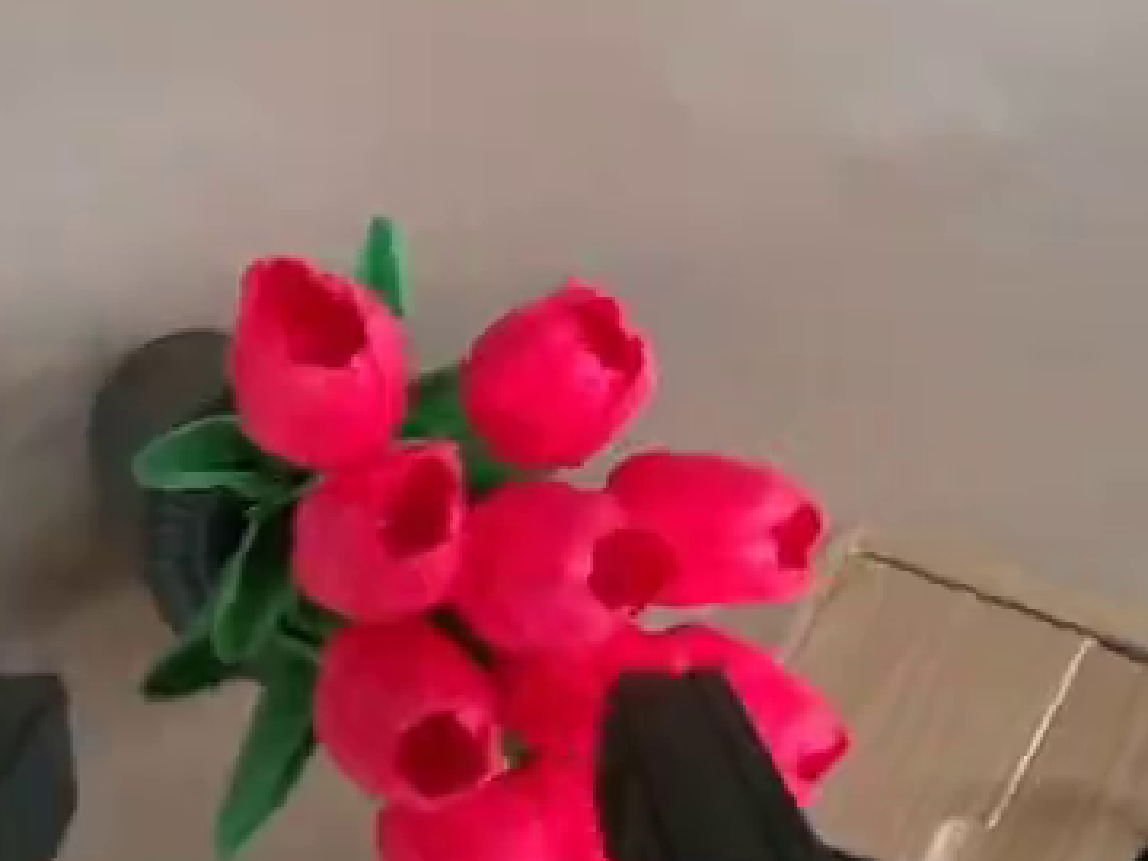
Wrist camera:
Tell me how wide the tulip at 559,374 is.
3.8cm

